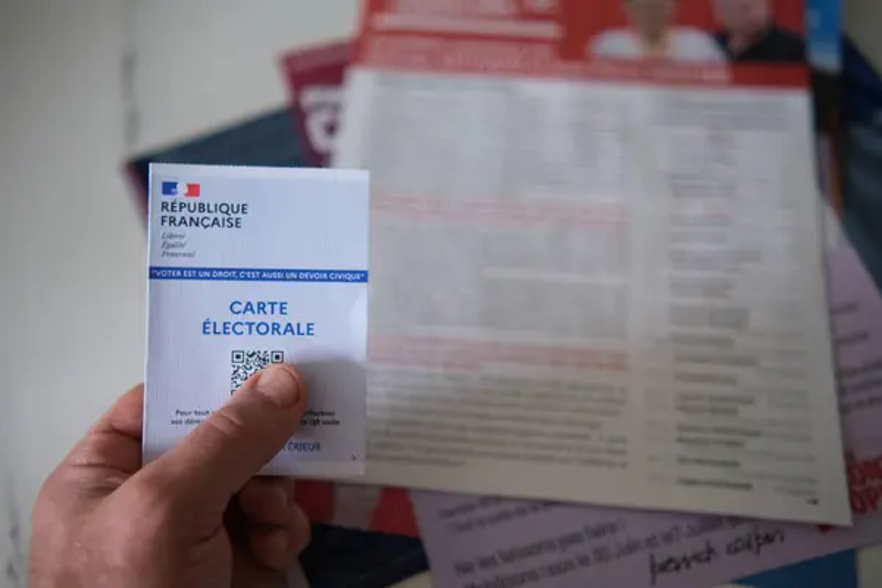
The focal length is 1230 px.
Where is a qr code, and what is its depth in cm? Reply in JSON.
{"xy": [250, 365], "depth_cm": 41.6}
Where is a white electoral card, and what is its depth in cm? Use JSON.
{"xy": [259, 303], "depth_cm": 41.3}
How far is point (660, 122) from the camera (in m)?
0.534
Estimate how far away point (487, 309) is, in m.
0.516
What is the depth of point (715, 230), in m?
0.521
